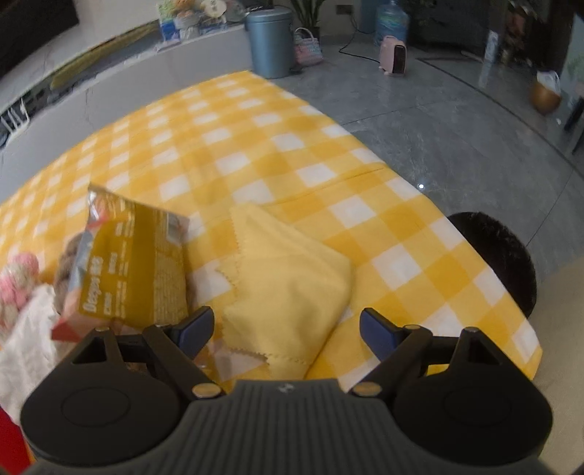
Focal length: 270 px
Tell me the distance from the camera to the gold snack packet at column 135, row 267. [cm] 13.0
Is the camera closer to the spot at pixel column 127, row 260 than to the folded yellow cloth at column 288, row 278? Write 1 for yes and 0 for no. 1
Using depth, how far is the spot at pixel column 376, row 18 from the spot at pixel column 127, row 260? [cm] 252.4
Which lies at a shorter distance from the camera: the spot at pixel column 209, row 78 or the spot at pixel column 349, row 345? spot at pixel column 349, row 345
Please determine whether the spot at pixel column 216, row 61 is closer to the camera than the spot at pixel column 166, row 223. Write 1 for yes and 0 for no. 0
